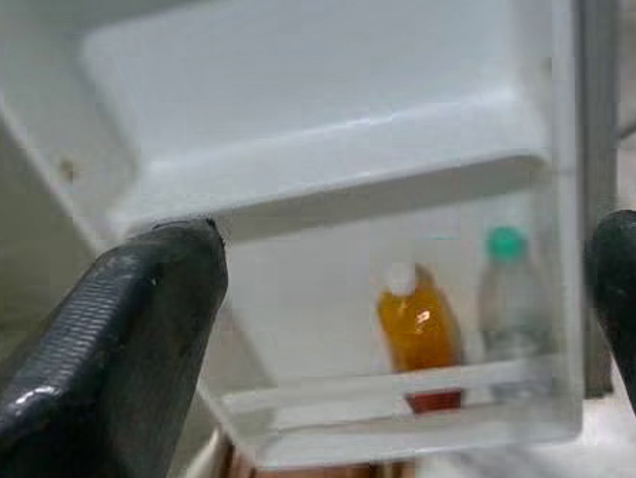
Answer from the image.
Quick one: depth of the spot at pixel [471, 97]? 428 mm
What's the camera's distance to the orange bottle? 531 mm
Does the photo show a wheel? No
